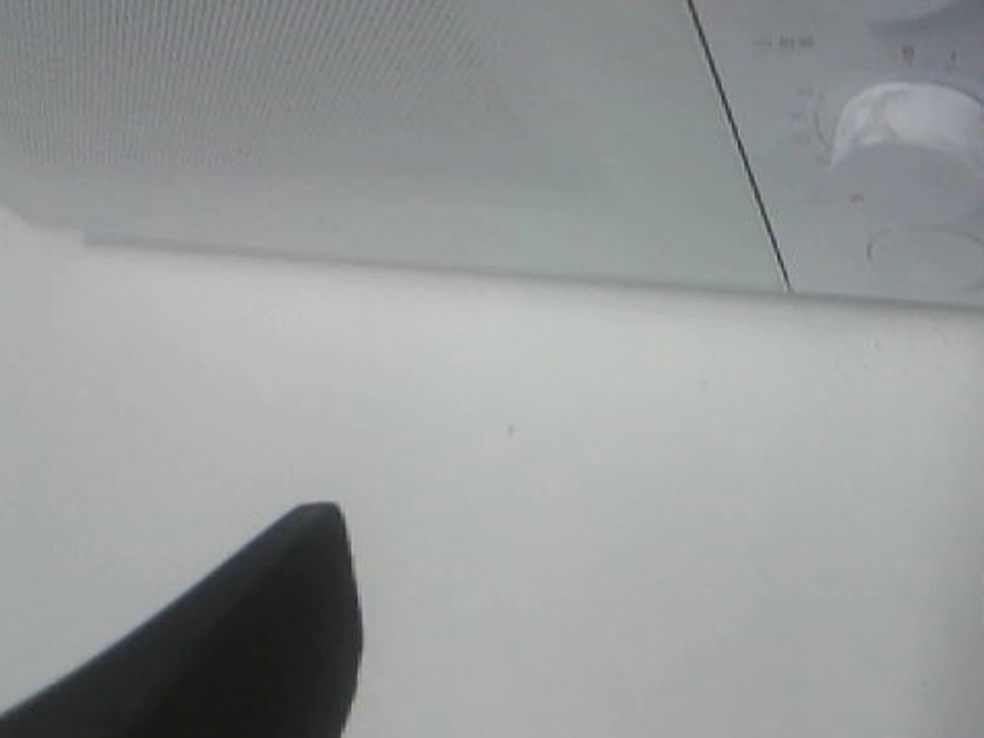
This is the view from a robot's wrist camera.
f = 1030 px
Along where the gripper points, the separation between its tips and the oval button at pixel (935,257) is 16.8 cm.
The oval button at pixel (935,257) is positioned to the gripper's right.
